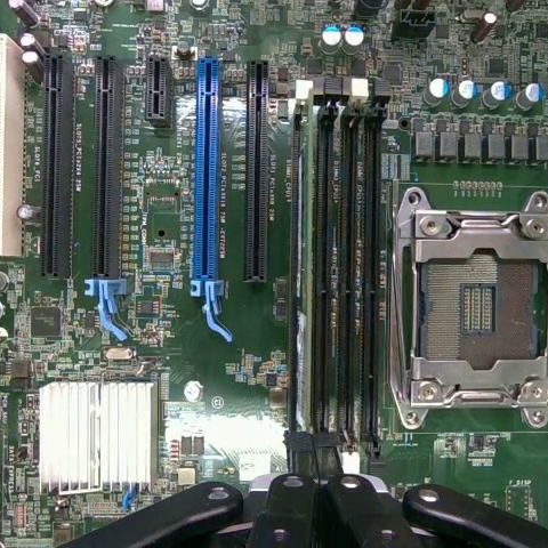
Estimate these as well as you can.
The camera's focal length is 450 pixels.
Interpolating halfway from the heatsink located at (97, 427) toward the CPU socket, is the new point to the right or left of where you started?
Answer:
Right
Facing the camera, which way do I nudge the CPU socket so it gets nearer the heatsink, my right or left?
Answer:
Right
